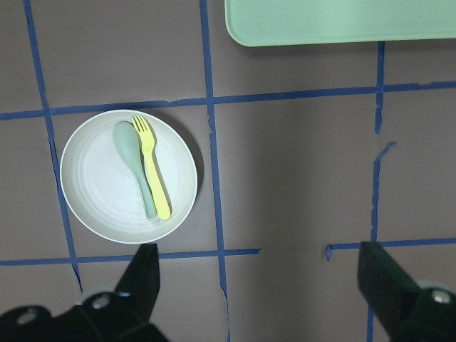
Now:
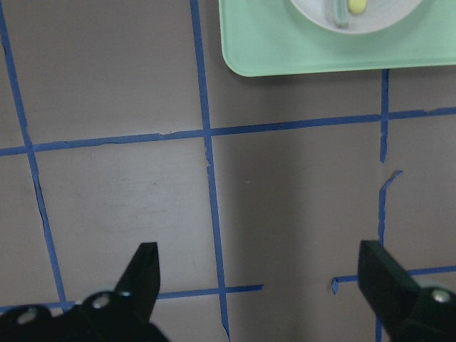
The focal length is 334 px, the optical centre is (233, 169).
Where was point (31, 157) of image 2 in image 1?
[48, 120]
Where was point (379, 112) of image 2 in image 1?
[374, 85]
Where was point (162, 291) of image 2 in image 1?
[164, 252]
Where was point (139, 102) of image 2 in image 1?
[147, 70]
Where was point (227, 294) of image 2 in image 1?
[226, 257]
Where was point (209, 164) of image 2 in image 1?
[211, 131]
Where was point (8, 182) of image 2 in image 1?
[26, 142]
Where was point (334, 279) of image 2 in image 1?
[328, 246]
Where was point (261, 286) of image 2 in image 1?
[259, 250]
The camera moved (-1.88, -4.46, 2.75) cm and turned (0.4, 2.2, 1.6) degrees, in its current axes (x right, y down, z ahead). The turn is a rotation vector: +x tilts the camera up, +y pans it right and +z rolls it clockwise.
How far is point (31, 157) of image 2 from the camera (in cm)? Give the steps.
Same point in image 1: (48, 120)
Lens distortion: small
Without the rotation = (48, 120) rotated by (-0.4, -2.2, -1.6) degrees = (30, 127)
Shift in y = 127 − 157 = -30 px
Pixels from centre = 127 − 169 = -42 px
Depth = (focal length × move down − pixels from centre × move ahead) ÷ shift = (334 × (-4.46) − (-42) × 2.75) ÷ (-30) = (-1489.64 − (-115.5)) ÷ (-30) = -1374.14 ÷ (-30) = 45.8 cm
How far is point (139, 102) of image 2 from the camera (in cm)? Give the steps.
Same point in image 1: (147, 70)
Lens distortion: small
Without the rotation = (147, 70) rotated by (-0.4, -2.2, -1.6) degrees = (131, 74)
Shift in y = 74 − 102 = -28 px
Pixels from centre = 74 − 169 = -95 px
Depth = (focal length × move down − pixels from centre × move ahead) ÷ shift = (334 × (-4.46) − (-95) × 2.75) ÷ (-28) = (-1489.64 − (-261.25)) ÷ (-28) = -1228.39 ÷ (-28) = 43.9 cm
